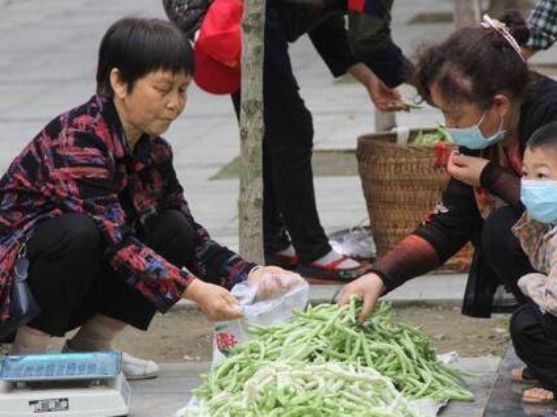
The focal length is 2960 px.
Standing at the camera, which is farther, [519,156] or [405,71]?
[405,71]

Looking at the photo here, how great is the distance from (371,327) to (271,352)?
0.38 m

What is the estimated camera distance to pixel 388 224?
36.5ft

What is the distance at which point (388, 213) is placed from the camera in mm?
11109

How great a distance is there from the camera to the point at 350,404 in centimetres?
714

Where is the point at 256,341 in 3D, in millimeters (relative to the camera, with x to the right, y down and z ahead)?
(-60, 366, 8127)

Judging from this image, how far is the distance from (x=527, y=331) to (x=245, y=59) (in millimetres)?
2142

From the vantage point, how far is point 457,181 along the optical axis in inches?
332

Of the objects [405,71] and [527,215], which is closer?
[527,215]

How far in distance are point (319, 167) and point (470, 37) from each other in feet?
26.5

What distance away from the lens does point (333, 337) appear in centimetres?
792

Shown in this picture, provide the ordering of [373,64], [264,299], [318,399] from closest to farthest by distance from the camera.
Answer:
[318,399], [264,299], [373,64]

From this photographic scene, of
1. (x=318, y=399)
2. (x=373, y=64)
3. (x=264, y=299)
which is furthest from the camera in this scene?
(x=373, y=64)

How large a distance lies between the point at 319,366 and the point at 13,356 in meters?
1.16

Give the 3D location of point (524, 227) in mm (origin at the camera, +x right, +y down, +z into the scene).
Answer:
(641, 49, 7689)

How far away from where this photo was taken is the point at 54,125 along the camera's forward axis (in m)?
8.47

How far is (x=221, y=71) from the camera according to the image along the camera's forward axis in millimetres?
10682

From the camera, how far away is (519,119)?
26.2 ft

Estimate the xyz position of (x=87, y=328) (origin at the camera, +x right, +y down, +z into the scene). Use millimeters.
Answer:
(-585, 368, 9062)

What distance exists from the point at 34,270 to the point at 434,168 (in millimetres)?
2834

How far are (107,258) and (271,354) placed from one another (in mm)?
683

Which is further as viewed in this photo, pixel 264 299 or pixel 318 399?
pixel 264 299

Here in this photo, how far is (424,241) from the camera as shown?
8358 millimetres
